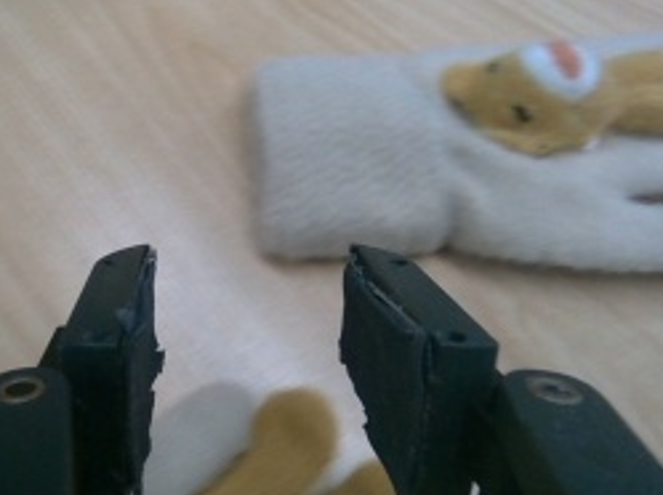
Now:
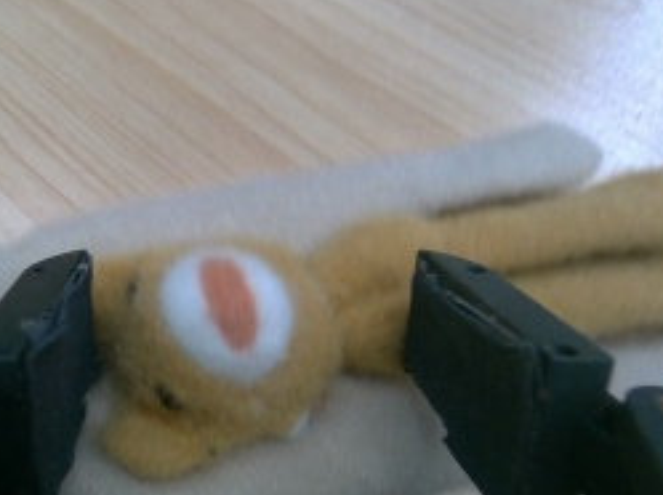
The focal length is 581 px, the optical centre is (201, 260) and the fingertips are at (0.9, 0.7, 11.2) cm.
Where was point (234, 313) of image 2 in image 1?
[568, 62]
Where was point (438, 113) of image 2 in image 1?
out of view
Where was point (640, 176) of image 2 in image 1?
out of view
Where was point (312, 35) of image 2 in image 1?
out of view
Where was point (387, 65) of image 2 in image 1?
out of view
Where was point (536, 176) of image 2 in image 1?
out of view
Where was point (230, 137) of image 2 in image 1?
[514, 22]
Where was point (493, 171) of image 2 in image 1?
out of view
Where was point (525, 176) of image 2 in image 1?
out of view
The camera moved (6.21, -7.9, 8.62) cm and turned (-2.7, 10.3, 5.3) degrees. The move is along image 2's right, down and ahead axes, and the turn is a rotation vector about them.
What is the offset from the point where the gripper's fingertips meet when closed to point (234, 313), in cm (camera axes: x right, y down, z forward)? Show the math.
Same point in image 1: (568, 62)
Lens distortion: small
With the camera's turn undone = (568, 62) rotated by (2.7, -10.3, -5.3) degrees = (422, 23)
Shift in y = 23 - 313 = -290 px
Pixels from centre = 23 - 260 = -237 px
Depth = (focal length * move down - pixels from centre * move ahead) / shift = (581 * (-7.9) - (-237) * 8.62) / (-290) = (-4589.9 - (-2042.94)) / (-290) = -2546.96 / (-290) = 8.8 cm
Right of the camera = (x - centre x) * depth / focal length = (234 - 201) * 8.8 / 581 = 0.5 cm
Down from the camera = (y - centre y) * depth / focal length = (313 - 260) * 8.8 / 581 = 0.8 cm
From the fingertips = (right, down, depth) - fingertips = (0.5, 0.8, 8.8) - (0.9, 0.7, 11.2) = (-0.4, 0.1, -2.4) cm
Between the fingers? yes
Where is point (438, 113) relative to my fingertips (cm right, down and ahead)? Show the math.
Same point in image 1: out of view, so can't triangulate
Estimated depth: about 15.2 cm
Right of the camera = (x - centre x) * depth / focal length = (438 - 201) * 15.2 / 581 = 6.2 cm
Down from the camera = (y - centre y) * depth / focal length = (113 - 260) * 15.2 / 581 = -3.8 cm
From the fingertips = (right, down, depth) - fingertips = (6.2, -3.8, 15.2) - (0.9, 0.7, 11.2) = (5.3, -4.5, 4.0) cm
Between the fingers? no
